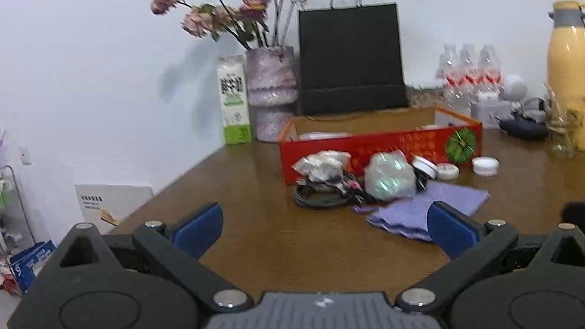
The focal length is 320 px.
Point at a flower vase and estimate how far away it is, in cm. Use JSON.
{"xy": [269, 66], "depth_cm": 76.9}
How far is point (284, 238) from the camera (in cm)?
32.7
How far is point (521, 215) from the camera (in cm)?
30.6
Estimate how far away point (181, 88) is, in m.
0.916
